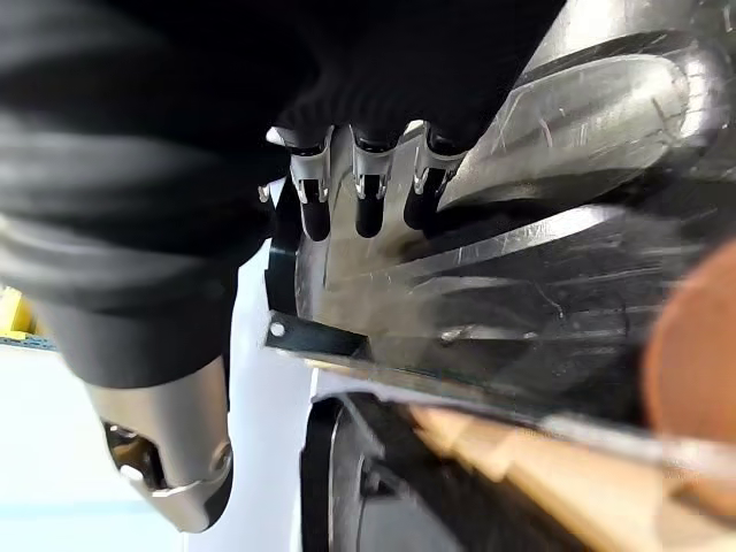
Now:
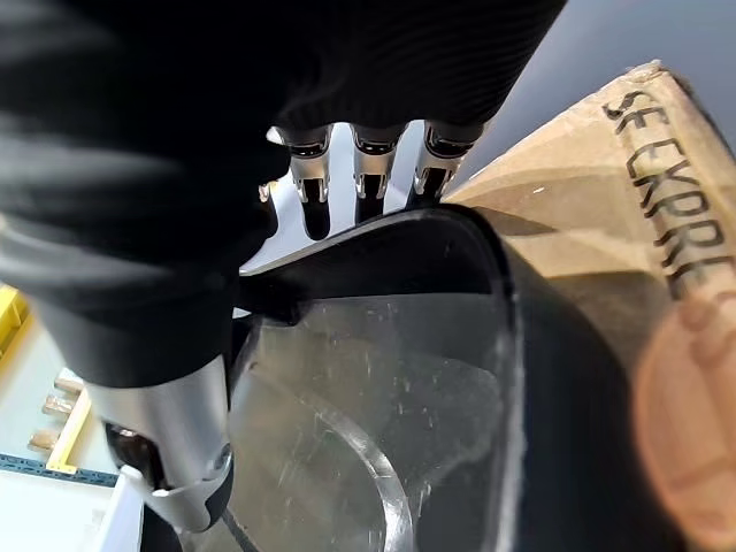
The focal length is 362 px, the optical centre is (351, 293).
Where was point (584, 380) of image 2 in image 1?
on the gripper
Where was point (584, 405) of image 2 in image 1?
on the gripper
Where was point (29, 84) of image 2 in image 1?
on the gripper
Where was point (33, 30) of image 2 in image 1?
on the gripper
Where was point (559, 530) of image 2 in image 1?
on the gripper
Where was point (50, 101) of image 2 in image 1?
on the gripper
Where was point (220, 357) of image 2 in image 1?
on the gripper
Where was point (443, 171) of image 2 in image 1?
on the gripper
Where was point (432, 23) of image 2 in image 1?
on the gripper
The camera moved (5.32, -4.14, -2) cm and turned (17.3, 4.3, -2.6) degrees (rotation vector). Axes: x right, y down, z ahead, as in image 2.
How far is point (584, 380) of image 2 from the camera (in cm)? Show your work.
Match in image 1: it moves with the camera, so can't triangulate
Depth by eye ≈ 7.6 cm
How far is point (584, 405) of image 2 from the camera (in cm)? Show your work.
Match in image 1: it moves with the camera, so can't triangulate
Depth by eye ≈ 7.2 cm
